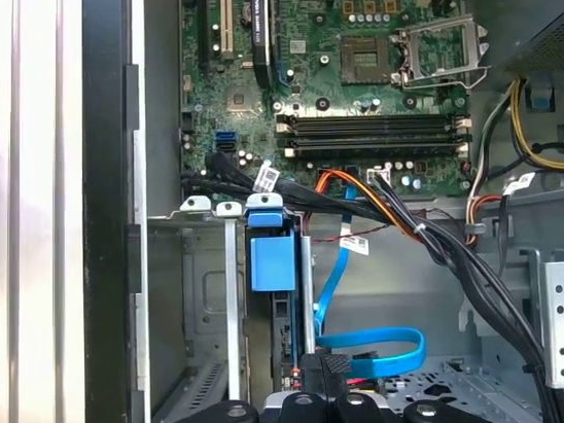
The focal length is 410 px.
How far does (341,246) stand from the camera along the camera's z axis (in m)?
0.291

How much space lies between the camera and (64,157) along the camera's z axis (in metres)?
0.368

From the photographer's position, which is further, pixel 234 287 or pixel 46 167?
pixel 46 167

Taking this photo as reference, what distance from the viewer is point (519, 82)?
13.05 inches

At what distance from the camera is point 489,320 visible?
0.755 ft

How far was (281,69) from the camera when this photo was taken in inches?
13.47

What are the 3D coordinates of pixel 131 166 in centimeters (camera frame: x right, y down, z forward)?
(-7.0, -2.1, 19.2)

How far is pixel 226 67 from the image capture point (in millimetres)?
350

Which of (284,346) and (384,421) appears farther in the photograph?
(284,346)

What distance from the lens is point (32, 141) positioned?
0.370 metres

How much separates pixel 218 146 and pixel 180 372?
0.181 meters

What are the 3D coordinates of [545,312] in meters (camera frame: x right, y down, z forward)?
(0.129, 0.049, 0.193)

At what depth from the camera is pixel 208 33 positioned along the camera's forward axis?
0.348 metres

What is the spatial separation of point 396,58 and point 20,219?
358mm

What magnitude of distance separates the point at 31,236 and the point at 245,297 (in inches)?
10.19

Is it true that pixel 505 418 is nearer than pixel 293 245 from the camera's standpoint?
No

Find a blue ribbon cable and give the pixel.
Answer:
(391, 365)

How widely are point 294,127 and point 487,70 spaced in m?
0.161
